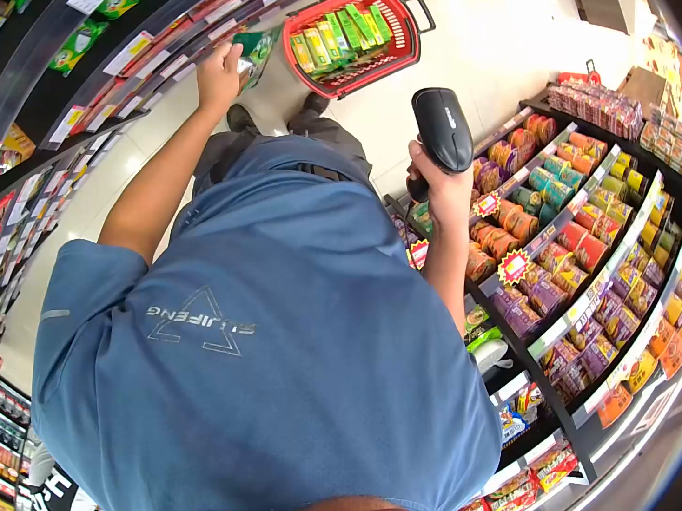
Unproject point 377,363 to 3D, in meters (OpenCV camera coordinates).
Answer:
(0.027, 0.074, 0.187)

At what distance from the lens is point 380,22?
75.2cm

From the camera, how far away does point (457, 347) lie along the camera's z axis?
0.768 feet

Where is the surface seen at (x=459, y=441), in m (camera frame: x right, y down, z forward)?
(0.099, 0.143, 0.173)

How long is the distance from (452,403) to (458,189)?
23.5 centimetres

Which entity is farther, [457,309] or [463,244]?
[457,309]

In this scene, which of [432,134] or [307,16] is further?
[307,16]

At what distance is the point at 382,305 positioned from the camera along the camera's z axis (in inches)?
8.97

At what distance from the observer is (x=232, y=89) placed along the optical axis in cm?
35.5

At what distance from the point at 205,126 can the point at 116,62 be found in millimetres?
240

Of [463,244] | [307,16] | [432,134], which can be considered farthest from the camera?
[307,16]

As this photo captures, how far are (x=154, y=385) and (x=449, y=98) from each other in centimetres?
37.8

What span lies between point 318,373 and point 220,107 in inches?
15.12

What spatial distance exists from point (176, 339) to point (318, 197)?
204 millimetres

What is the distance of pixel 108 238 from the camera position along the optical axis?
26.3cm

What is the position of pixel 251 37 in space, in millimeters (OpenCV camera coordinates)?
(-122, -341, 332)

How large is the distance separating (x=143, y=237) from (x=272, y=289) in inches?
8.08

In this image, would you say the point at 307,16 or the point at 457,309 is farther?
the point at 307,16

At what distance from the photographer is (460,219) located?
336 mm

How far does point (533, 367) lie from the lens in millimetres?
651

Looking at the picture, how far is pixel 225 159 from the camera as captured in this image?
35.3 cm

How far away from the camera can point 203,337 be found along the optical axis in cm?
15.4

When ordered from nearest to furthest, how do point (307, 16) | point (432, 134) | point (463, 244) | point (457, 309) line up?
1. point (432, 134)
2. point (463, 244)
3. point (457, 309)
4. point (307, 16)
